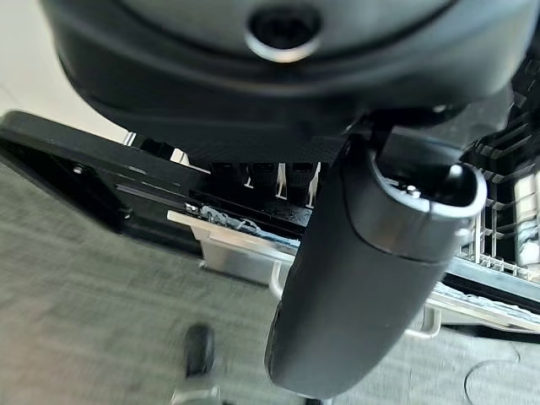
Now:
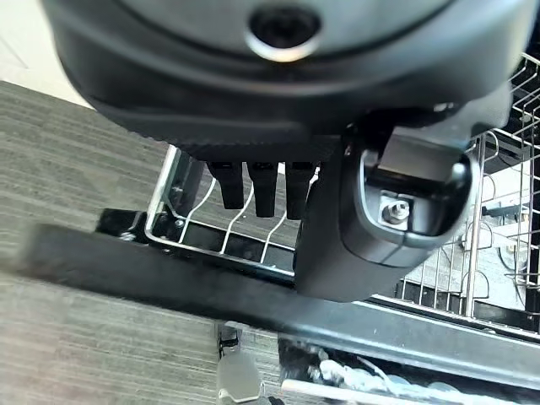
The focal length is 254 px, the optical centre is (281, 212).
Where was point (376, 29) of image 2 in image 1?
on the gripper
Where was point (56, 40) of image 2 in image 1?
on the gripper
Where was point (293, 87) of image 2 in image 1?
on the gripper
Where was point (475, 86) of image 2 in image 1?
on the gripper
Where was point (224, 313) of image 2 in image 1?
moved
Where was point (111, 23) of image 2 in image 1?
on the gripper
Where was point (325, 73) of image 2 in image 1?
on the gripper
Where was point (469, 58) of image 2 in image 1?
on the gripper
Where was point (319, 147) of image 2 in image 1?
on the gripper
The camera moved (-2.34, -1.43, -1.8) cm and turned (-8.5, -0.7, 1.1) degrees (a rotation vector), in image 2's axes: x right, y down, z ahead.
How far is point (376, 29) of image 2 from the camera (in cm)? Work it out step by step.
In image 1: it moves with the camera, so can't triangulate
Depth ~ 4.3 cm
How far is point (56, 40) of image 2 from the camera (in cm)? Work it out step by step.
In image 1: it moves with the camera, so can't triangulate
Depth ~ 5.0 cm
